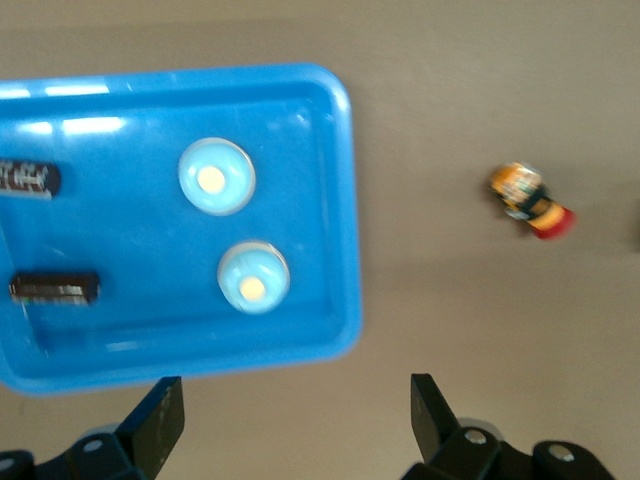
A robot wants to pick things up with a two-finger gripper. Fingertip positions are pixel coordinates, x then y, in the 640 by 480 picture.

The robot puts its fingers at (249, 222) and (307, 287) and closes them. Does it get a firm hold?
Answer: No

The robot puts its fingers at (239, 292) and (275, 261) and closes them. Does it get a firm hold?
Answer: No

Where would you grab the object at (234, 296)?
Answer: [[207, 266], [300, 280]]

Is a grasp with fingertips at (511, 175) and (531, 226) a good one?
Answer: No

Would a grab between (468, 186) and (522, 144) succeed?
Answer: No

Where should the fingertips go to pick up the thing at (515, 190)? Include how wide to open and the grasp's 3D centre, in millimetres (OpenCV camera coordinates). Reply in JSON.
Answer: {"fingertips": [[500, 223], [542, 179]], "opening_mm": 58, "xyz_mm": [196, -39, 378]}

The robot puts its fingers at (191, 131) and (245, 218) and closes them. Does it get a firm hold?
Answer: Yes

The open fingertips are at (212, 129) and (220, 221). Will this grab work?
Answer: Yes

